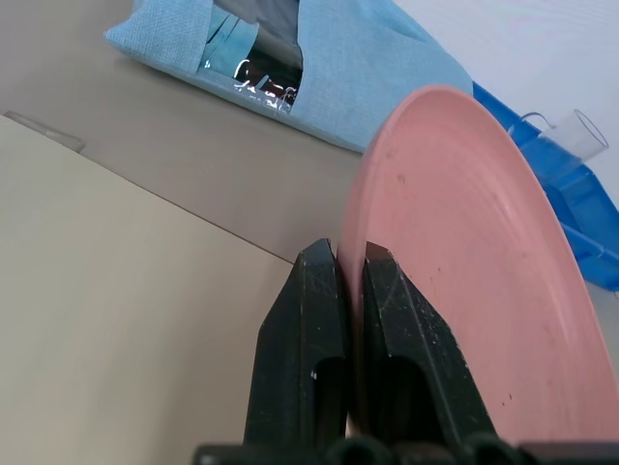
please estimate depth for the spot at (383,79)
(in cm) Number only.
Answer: 34.3
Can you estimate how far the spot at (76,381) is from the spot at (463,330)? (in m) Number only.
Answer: 0.152
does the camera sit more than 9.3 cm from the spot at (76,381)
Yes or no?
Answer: Yes
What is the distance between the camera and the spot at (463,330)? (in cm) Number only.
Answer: 15.2
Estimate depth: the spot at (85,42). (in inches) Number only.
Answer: 9.5
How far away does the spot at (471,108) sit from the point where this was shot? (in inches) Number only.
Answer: 6.8
